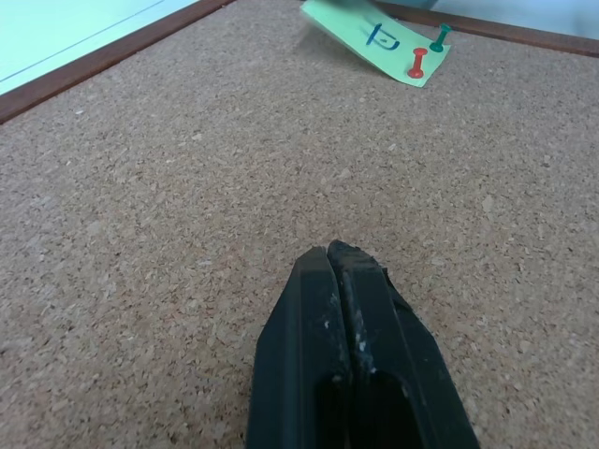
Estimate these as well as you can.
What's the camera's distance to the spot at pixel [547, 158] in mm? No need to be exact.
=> approx. 141 millimeters
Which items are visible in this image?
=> The image shows a cork board with a brown frame, a green paper note, a red pushpin, a green pushpin and a dark gripper.
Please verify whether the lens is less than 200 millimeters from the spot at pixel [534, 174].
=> yes
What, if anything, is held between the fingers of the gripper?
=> Nothing visible
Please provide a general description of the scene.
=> A dark two-fingered gripper extends over a speckled cork surface bordered by a brown frame. Near the top of the view lies a light green piece of paper with dark handwriting, accompanied by a red pushpin and a green pushpin. Pale areas are visible beyond the frame.
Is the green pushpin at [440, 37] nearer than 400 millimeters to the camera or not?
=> yes
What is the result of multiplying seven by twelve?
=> Seven multiplied by twelve equals eighty-four.
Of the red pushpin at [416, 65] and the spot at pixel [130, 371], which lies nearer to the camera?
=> the spot at pixel [130, 371]
